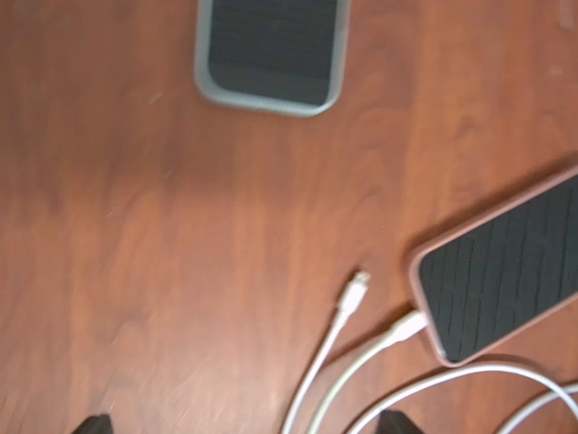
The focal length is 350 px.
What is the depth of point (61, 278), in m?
0.18
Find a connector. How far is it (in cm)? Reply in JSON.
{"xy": [411, 323], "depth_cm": 21.2}
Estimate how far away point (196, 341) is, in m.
0.19
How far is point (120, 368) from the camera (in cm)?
18.7
